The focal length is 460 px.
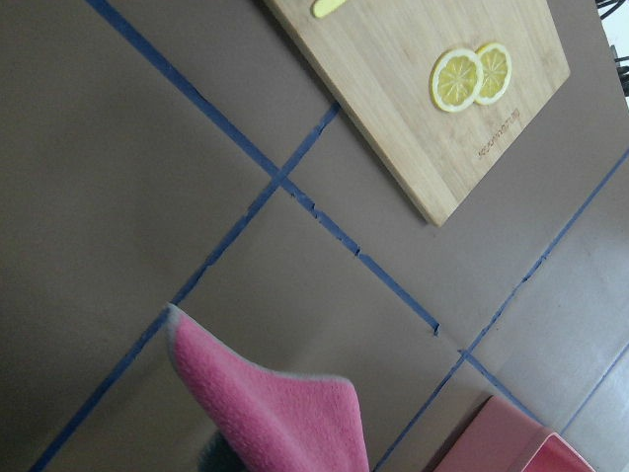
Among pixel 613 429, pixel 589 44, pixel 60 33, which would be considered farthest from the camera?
pixel 613 429

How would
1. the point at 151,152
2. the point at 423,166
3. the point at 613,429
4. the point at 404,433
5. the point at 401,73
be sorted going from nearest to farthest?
1. the point at 151,152
2. the point at 401,73
3. the point at 423,166
4. the point at 404,433
5. the point at 613,429

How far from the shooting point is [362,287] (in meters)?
0.509

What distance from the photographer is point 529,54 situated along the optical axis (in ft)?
1.608

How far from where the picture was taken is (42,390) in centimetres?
38.0

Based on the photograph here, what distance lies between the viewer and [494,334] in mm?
656

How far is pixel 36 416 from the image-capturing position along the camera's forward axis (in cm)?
38.4

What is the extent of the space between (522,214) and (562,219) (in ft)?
0.294

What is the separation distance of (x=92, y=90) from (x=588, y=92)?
0.567m

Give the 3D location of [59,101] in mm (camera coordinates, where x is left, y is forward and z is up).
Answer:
(177, 319, 94)

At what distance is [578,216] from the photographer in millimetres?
658

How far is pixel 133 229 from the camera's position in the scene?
0.372m

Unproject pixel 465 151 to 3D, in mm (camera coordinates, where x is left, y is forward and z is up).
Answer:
(-162, 493, 91)

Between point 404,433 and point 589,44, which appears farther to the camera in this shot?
point 404,433

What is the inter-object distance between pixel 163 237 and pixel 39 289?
10.0 centimetres

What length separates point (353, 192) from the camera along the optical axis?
0.461 m

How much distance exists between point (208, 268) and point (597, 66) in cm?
53.1

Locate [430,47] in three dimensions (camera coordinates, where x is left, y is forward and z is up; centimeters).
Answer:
(-10.8, 42.9, 17.5)

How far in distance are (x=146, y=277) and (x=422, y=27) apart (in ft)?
1.083

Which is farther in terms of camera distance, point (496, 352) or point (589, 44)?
point (496, 352)

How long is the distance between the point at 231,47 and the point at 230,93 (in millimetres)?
34

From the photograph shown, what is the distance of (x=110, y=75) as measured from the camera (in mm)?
328

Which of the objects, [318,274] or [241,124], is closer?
[241,124]
